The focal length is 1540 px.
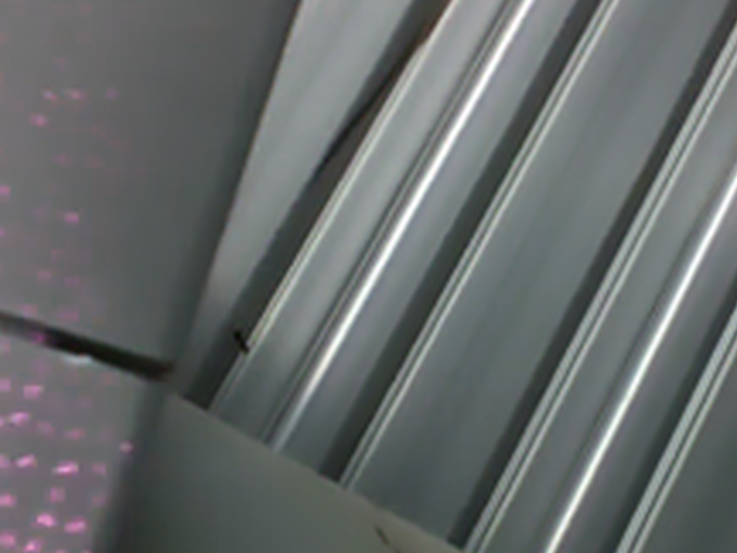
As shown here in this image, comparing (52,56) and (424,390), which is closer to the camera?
(52,56)

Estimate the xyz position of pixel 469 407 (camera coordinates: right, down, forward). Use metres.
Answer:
(0.027, 0.035, 0.413)

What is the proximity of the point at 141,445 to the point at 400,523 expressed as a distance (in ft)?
0.924

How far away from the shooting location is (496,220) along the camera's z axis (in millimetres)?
423

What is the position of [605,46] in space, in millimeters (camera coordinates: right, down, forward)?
(68, -66, 439)

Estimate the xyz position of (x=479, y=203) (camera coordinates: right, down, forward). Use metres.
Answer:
(0.030, -0.020, 0.422)

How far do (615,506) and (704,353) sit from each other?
0.171 feet

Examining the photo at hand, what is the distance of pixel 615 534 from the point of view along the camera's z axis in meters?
0.419

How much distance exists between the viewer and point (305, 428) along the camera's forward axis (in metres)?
0.400

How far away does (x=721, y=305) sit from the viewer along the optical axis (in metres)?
0.438

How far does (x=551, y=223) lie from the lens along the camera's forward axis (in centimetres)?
42.7

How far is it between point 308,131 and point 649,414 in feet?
0.404

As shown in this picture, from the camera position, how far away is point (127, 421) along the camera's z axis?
0.398 ft

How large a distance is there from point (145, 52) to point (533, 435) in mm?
305

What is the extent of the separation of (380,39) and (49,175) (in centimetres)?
30.7

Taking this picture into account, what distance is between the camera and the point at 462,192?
1.382ft

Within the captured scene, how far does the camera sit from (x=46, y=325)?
120 millimetres

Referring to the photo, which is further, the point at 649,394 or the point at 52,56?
the point at 649,394

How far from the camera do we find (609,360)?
1.397ft

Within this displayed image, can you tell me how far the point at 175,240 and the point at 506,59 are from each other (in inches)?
12.47
